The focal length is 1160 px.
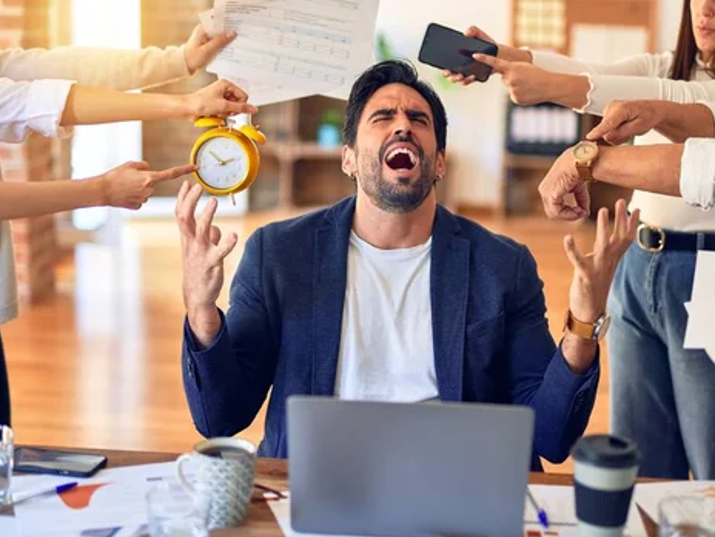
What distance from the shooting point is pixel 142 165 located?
2160 mm

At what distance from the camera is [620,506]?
1.50m

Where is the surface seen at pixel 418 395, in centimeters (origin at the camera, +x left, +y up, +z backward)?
(-11, -23, -212)

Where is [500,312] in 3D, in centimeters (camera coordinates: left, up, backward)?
(-26, -8, -214)

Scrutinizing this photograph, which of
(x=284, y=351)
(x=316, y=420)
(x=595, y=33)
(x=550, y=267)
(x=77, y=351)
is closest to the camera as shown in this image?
(x=316, y=420)

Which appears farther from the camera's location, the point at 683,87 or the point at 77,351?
the point at 77,351

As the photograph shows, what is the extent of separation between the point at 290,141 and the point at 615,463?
6.50 metres

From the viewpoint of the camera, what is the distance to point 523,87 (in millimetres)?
2407

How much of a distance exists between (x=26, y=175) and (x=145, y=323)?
887 millimetres

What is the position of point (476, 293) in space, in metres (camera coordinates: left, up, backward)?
(-0.22, -0.05, -2.16)

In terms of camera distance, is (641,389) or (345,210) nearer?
(345,210)

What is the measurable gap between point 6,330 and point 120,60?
2.51 meters

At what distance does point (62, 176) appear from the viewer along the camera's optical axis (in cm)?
578

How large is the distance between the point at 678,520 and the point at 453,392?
67 cm

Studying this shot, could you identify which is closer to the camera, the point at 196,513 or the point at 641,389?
the point at 196,513

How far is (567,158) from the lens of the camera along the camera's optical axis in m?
2.05

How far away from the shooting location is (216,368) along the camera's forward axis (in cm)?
204

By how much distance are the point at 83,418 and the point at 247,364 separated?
1981mm

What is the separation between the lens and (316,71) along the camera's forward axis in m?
2.30

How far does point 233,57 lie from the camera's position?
2.39 metres

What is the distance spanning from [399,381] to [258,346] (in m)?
0.27

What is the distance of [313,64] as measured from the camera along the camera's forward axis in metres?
2.30

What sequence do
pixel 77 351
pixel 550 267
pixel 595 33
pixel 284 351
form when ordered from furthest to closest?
pixel 595 33 → pixel 550 267 → pixel 77 351 → pixel 284 351
